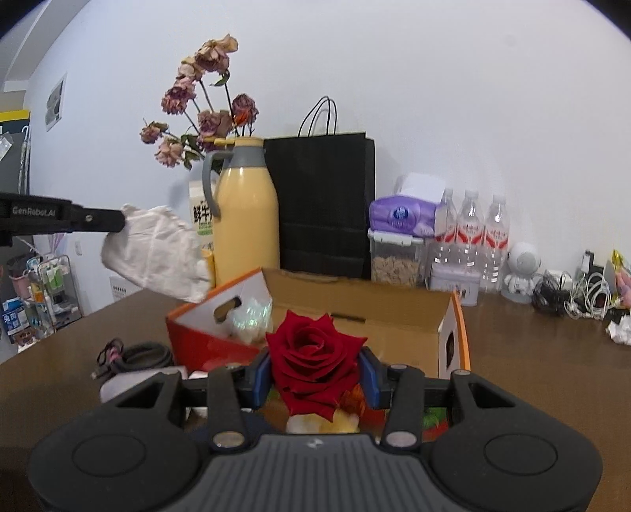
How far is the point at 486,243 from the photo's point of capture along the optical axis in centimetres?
55.6

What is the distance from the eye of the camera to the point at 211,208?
0.505 metres

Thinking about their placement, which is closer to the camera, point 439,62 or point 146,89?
point 439,62

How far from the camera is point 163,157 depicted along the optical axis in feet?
1.851

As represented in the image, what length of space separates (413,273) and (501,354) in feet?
0.796

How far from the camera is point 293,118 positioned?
671 mm

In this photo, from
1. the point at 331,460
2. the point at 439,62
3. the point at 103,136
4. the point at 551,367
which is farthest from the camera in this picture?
the point at 103,136

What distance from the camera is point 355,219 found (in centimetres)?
58.5

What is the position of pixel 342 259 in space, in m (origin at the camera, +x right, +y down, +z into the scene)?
(0.055, -0.053, 0.622)

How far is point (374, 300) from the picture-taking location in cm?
45.1

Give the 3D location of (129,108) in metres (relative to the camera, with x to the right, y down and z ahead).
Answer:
(-0.770, -0.721, 0.856)

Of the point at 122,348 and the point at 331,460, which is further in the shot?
the point at 122,348

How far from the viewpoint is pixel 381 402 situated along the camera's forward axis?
3.61 inches

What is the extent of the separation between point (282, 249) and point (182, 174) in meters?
0.495

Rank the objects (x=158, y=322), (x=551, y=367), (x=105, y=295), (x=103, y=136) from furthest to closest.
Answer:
(x=105, y=295) → (x=103, y=136) → (x=158, y=322) → (x=551, y=367)

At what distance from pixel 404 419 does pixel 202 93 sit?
0.994 m

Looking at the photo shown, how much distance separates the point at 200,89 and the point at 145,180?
412mm

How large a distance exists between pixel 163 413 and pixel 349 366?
0.259ft

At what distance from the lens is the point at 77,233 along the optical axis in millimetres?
1231

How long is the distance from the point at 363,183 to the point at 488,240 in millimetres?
299

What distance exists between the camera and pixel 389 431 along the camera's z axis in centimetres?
6.0

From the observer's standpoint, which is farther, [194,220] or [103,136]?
[103,136]

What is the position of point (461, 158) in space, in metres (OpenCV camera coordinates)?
(0.327, -0.285, 0.562)
